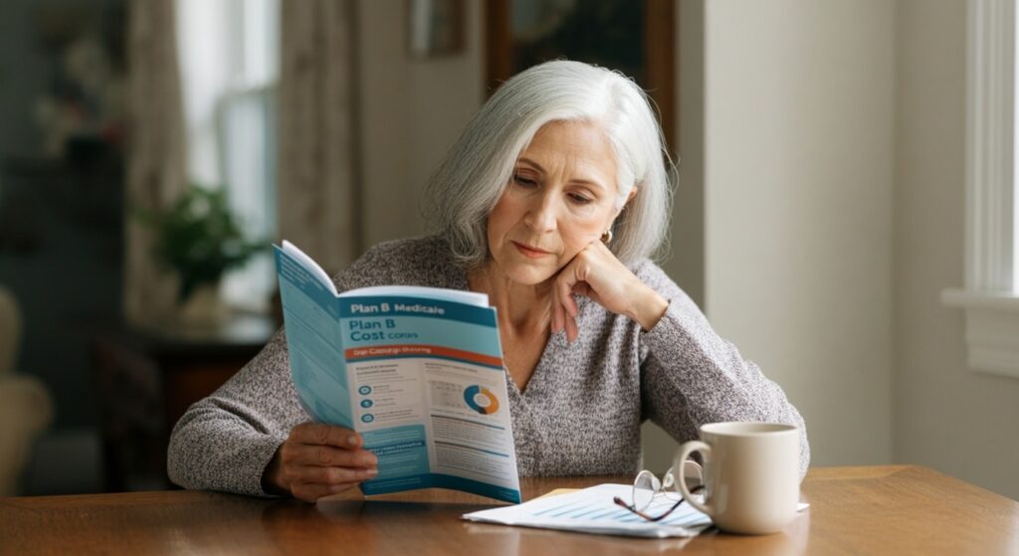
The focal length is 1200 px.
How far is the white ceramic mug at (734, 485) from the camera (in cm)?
116.8
